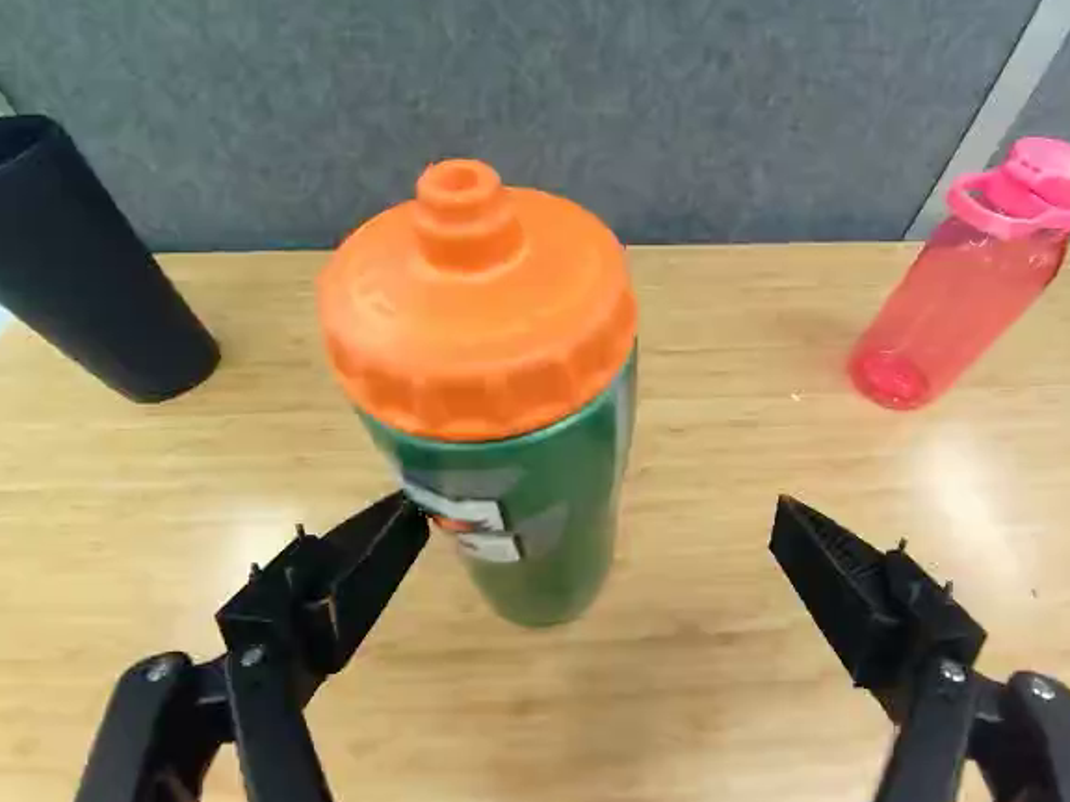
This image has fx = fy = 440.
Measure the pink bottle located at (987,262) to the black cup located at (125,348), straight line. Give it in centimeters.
49.4
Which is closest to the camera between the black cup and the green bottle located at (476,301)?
green bottle
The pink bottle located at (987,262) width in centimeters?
6.4
